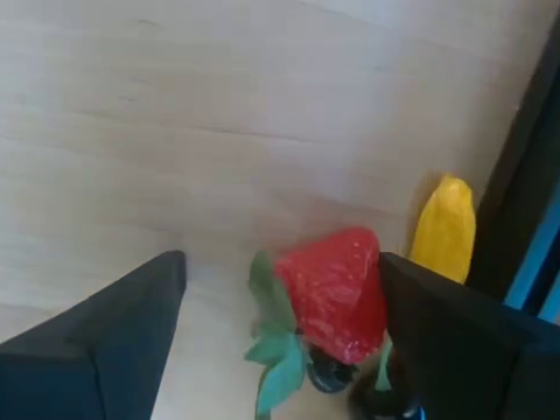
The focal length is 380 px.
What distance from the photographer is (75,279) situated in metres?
0.11

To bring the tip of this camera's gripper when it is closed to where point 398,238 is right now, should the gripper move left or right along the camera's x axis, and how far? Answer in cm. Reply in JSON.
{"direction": "right", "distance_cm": 3.5}

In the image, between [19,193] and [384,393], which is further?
[384,393]

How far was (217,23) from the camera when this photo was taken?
0.10 meters

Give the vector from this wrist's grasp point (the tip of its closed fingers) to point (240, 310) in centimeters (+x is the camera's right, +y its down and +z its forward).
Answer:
(-1.4, 1.3, 0.9)

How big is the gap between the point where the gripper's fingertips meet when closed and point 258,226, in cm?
1.7

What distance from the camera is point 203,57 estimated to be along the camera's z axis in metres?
0.10

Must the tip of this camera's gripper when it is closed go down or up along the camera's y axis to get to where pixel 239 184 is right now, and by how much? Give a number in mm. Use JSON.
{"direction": "up", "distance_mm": 26}

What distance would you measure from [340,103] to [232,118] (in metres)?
0.03

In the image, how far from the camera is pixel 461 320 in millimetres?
76

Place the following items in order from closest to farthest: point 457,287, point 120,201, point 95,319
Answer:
point 95,319
point 457,287
point 120,201

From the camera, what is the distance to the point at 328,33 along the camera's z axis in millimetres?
103

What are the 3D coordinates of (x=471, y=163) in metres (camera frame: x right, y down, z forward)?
(0.058, -0.014, 0.119)

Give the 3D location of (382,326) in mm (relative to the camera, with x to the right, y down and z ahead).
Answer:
(27, 31, 102)

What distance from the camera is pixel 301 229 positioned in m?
0.12

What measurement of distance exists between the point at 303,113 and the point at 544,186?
6.9 centimetres

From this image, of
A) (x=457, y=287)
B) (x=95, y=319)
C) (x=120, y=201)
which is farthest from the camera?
(x=120, y=201)

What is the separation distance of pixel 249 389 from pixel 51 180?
0.09 metres

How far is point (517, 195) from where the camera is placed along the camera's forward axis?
11.7cm

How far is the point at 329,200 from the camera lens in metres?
0.12

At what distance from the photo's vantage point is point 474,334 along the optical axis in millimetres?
73

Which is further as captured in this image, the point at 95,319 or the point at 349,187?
the point at 349,187

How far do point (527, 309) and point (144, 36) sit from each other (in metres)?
0.13

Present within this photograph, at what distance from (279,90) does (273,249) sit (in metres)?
0.05

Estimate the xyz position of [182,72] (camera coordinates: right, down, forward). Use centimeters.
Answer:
(-2.6, -3.6, 9.8)

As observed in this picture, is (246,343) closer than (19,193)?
No

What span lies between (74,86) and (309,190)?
0.07 m
